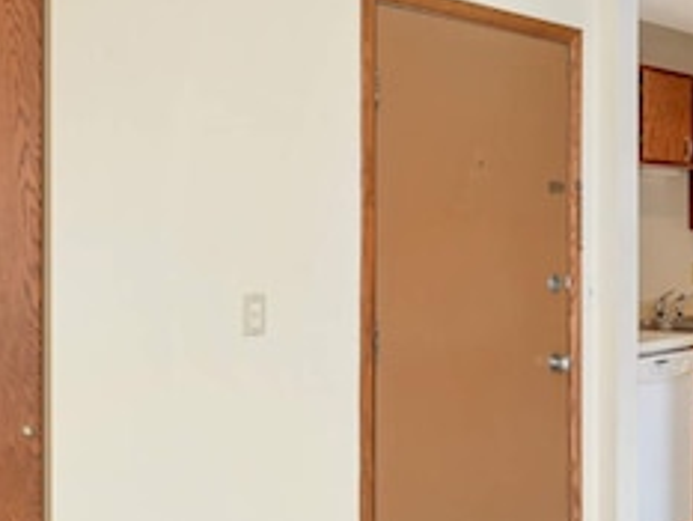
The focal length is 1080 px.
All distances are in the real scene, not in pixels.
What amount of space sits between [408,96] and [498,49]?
0.46 meters

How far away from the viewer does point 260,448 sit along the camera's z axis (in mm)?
3082

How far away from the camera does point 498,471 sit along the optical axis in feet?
12.2

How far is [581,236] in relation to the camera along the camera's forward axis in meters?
3.94

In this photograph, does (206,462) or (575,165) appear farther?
(575,165)

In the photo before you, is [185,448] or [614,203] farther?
[614,203]

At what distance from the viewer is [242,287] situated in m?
3.02

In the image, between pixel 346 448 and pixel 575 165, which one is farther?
pixel 575 165

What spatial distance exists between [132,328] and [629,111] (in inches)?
83.0

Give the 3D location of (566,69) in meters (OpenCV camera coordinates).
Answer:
(0.80, -0.70, 3.88)

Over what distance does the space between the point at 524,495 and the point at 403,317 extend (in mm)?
873

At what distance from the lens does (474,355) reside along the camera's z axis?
11.9 feet

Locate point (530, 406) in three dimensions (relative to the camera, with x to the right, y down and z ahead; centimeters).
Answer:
(65, 52, 381)

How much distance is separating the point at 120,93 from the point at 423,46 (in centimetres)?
104

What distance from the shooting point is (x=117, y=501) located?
283 cm

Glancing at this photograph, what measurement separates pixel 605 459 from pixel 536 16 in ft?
5.44

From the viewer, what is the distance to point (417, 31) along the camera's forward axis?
134 inches

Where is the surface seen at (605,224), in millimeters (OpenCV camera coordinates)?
(966, -133, 3960)

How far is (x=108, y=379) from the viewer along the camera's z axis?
2801 millimetres

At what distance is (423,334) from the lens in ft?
11.4

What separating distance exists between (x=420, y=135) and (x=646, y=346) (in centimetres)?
157
